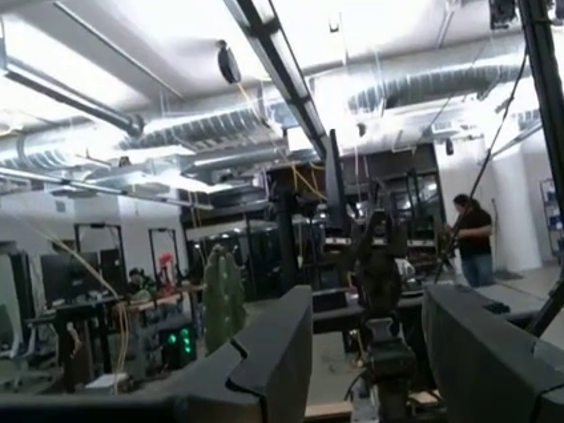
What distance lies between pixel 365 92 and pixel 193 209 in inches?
105.08

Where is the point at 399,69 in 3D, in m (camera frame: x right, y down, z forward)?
(1.170, -1.402, 4.201)

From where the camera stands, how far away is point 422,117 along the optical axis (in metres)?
5.04

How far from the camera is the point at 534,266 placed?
503.1 cm

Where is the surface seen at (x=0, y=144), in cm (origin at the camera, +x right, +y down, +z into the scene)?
(-292.3, -69.9, 479.6)

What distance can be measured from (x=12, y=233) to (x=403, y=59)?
4802 millimetres

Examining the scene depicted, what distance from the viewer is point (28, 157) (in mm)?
4843

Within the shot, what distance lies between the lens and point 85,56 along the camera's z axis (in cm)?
373.2

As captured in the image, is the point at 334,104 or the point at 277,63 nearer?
the point at 277,63

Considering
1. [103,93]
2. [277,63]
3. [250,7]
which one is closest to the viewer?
[250,7]

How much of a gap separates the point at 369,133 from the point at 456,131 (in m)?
1.11

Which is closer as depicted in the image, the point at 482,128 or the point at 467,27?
the point at 467,27

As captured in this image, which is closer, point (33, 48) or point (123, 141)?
point (33, 48)

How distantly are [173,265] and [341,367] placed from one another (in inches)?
106.93

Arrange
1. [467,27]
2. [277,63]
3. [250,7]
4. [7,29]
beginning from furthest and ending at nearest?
[467,27]
[7,29]
[277,63]
[250,7]

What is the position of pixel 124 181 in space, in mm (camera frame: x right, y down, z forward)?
(-1977, -376, 5678)

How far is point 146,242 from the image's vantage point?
5.48 metres

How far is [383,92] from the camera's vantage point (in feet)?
14.10

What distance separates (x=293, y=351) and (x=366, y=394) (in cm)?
88.1

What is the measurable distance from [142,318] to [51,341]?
107.7 centimetres

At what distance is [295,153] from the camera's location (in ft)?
17.66

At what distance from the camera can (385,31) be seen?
3869 millimetres

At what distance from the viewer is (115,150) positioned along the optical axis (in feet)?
16.26
